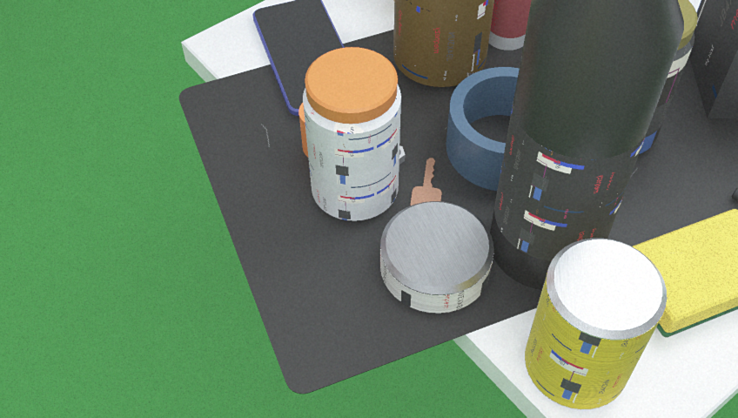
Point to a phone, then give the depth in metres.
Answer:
[295,43], 0.817 metres

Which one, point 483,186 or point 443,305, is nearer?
point 443,305

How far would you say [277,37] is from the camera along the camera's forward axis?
82.3cm

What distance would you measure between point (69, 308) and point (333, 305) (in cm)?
86.6

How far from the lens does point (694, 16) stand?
2.129 feet

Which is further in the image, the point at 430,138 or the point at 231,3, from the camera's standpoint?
the point at 231,3

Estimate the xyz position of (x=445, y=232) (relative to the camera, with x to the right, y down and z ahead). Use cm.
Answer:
(5.7, 1.8, 65.1)

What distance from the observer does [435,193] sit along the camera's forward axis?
71.4 cm

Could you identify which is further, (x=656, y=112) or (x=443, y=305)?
(x=656, y=112)

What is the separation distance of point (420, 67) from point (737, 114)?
281 mm

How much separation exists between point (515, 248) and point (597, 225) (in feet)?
0.213

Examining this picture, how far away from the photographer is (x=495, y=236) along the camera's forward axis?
2.168 feet

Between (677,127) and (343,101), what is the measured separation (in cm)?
32.9

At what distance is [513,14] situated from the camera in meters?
0.786

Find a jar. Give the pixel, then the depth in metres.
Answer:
(352, 132), 0.611 metres

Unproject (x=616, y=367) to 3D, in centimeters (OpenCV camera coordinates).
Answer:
(15.7, 10.0, 54.9)

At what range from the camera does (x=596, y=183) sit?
55.7cm

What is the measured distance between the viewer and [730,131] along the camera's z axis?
0.756m

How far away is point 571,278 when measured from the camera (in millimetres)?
539
